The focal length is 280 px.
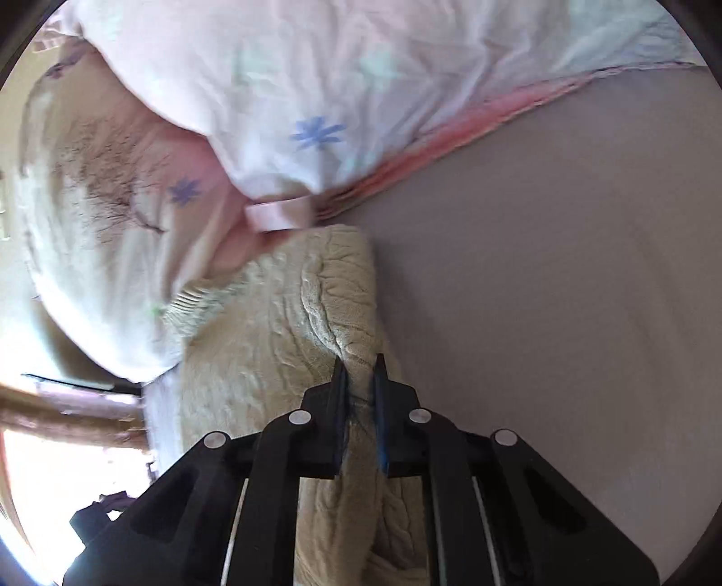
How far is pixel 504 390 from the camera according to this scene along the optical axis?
0.364ft

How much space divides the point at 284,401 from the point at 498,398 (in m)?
0.101

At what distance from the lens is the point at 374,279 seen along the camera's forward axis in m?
0.134

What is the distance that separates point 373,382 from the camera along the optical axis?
10.1cm

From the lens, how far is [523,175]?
12.1cm

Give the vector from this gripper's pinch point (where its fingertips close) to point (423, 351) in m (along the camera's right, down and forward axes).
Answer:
(0.034, -0.011, 0.009)

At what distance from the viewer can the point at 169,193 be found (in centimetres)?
17.2

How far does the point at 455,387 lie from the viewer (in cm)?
12.5

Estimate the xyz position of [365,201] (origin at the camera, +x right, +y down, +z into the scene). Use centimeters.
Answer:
(0.6, -6.7, 17.9)

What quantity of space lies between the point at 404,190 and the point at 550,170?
0.093m

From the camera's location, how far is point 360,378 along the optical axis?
0.104 metres

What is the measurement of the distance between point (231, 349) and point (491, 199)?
18.1 centimetres

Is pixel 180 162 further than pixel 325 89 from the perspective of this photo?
Yes

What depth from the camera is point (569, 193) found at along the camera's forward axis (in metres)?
0.105

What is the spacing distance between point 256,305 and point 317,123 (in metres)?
0.115

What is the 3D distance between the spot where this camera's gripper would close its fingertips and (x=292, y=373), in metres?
0.032

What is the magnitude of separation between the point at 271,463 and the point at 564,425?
127mm

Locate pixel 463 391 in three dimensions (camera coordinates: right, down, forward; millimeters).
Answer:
(52, 44, 122)

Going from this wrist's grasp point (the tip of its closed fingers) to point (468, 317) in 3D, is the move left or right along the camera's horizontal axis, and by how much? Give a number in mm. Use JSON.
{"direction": "right", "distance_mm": 54}

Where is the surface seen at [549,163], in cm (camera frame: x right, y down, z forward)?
(10.7, -7.6, 11.2)

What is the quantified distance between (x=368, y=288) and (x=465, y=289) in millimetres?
48

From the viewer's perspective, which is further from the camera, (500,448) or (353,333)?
(353,333)

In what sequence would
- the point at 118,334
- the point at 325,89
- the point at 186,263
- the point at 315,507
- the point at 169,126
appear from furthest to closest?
the point at 118,334 > the point at 186,263 > the point at 169,126 > the point at 325,89 > the point at 315,507

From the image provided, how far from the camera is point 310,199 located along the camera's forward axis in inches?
7.09

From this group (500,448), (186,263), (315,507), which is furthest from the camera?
(186,263)

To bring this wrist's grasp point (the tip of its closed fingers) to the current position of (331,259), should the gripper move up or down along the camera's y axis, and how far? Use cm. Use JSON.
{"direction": "up", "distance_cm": 5.7}

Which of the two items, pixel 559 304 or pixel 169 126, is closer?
pixel 559 304
